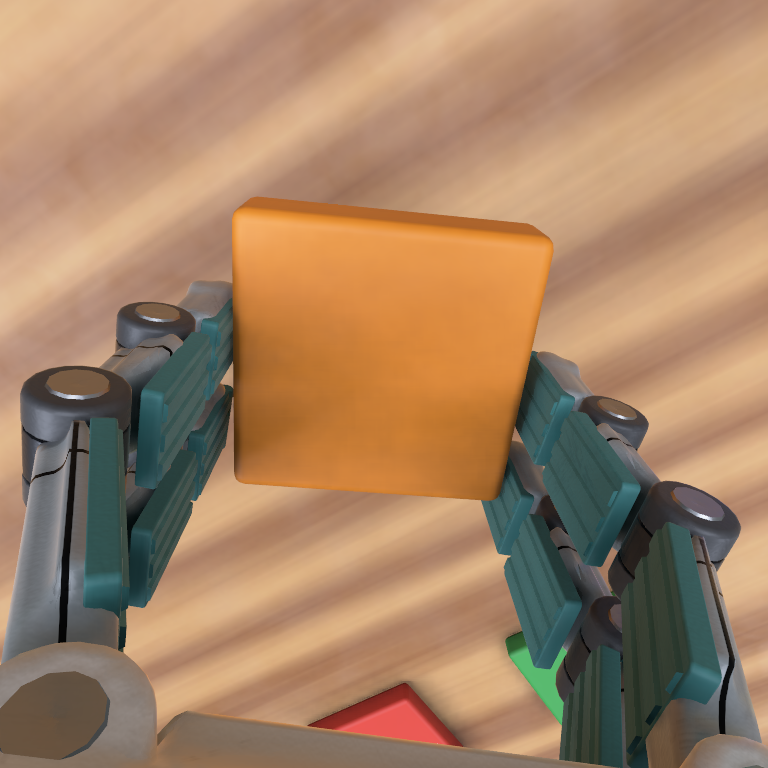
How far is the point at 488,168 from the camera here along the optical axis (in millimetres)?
249

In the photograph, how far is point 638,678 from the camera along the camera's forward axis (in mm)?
82

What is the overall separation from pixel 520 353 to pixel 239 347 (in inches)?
2.55

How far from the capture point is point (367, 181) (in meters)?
0.25

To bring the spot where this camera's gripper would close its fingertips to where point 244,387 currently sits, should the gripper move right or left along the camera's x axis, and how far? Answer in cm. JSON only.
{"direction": "left", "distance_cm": 3.0}

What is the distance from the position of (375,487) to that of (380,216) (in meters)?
0.07

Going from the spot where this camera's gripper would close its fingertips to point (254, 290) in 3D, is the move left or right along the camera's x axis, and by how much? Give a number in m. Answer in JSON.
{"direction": "left", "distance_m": 0.025}

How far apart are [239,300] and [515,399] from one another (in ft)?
0.23

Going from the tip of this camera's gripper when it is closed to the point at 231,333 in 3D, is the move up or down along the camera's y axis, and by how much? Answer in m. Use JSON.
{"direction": "up", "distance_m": 0.023}

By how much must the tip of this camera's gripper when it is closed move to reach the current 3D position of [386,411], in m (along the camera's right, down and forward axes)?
(0.004, -0.004, -0.005)

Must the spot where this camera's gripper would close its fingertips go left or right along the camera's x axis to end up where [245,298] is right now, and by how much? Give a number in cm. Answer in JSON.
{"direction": "left", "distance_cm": 2.8}

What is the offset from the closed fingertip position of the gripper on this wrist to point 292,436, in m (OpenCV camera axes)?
(-0.020, 0.002, -0.003)

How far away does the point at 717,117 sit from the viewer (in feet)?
0.80

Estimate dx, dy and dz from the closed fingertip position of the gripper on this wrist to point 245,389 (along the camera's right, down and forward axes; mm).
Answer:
(-30, -10, -9)

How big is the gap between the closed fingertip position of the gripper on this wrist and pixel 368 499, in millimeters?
180

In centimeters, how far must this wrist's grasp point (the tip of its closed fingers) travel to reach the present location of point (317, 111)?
15.2

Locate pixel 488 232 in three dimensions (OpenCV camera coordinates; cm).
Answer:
(2.2, -3.3, 12.7)

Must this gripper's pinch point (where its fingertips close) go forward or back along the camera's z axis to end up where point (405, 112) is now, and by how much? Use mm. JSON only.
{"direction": "forward", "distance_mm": 90}

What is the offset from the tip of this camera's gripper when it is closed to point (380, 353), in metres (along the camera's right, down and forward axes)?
(0.002, -0.018, -0.012)

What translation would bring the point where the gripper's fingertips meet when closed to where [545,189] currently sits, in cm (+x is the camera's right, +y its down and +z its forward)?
(7.2, -9.4, 10.5)
